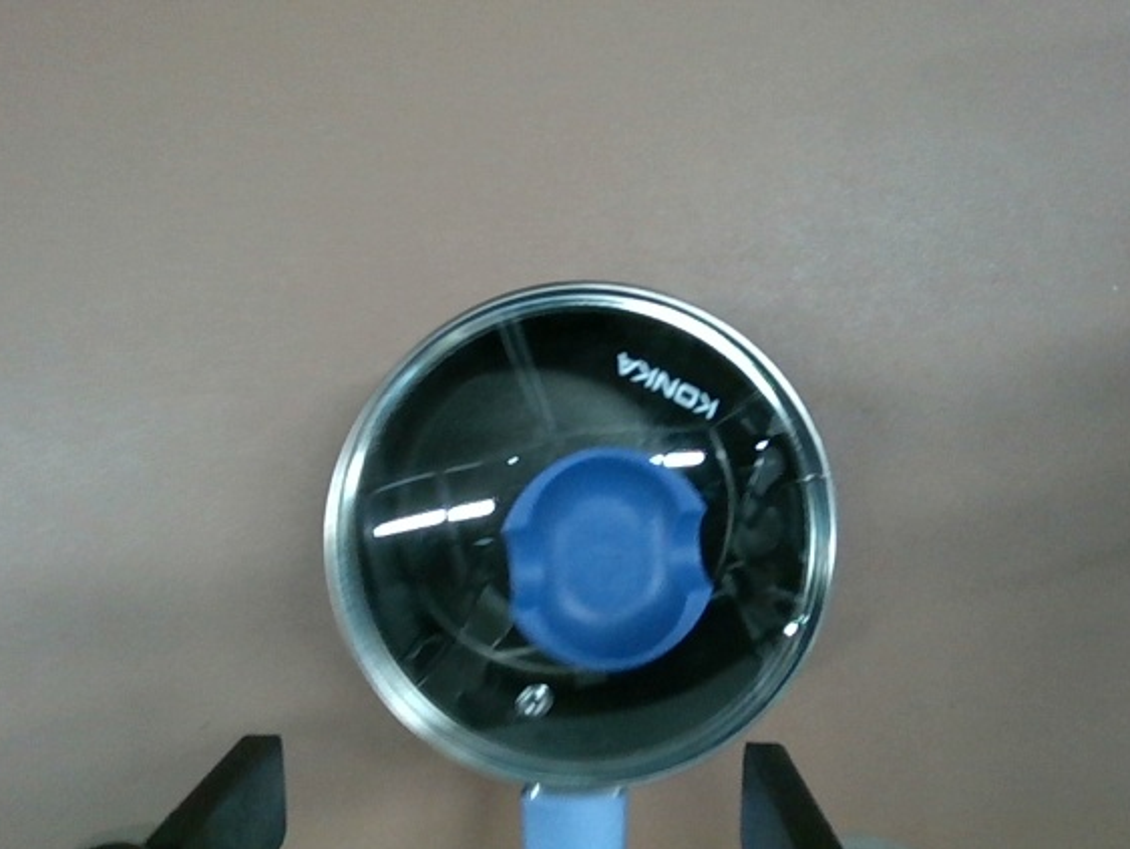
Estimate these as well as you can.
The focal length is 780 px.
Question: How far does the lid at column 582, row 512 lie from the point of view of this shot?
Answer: It's about 21.8 centimetres away.

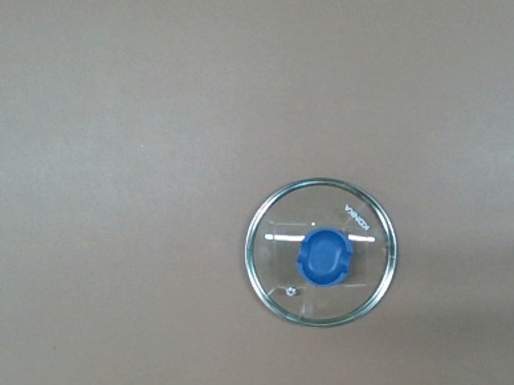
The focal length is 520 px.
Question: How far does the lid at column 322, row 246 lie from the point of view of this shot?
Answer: It's about 54.5 centimetres away.

